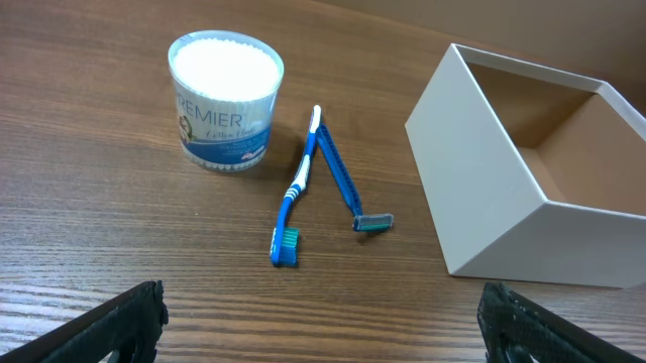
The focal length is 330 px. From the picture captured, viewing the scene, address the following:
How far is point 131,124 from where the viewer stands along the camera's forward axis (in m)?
0.278

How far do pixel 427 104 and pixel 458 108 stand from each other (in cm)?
5.5

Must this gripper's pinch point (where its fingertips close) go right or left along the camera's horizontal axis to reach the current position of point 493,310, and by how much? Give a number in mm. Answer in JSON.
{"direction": "right", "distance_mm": 47}

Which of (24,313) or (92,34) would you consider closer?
(24,313)

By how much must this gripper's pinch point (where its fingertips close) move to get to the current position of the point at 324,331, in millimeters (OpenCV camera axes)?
(1, 62, 115)

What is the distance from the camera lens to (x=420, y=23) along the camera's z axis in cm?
58.8

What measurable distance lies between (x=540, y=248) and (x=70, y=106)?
15.23 inches

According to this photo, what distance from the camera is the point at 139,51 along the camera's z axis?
34.3 cm

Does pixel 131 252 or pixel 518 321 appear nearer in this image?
pixel 518 321

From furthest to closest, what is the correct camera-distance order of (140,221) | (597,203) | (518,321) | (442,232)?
(597,203) → (442,232) → (140,221) → (518,321)

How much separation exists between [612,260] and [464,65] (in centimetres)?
19.2

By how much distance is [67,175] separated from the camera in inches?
9.18

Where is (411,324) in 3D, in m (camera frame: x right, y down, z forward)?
(0.060, 0.099, 0.228)

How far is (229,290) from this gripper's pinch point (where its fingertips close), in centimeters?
13.6

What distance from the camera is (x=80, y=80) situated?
0.296 meters

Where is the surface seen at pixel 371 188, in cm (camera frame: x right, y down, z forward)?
(4.3, 0.5, 30.2)

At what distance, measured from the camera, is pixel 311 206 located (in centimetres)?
27.1

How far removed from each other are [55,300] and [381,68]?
418 millimetres

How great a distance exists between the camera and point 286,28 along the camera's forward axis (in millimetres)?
454

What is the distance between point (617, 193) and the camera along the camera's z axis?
313 mm

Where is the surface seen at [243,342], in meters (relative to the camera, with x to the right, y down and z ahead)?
(-0.048, 0.096, 0.194)

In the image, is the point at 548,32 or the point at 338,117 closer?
the point at 338,117

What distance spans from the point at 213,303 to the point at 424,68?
0.433m

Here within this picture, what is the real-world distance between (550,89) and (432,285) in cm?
25.6

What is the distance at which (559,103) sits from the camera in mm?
358

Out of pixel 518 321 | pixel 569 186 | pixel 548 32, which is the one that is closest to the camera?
pixel 518 321

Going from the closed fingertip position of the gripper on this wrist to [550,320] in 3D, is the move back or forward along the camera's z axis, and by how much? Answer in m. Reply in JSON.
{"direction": "back", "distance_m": 0.027}
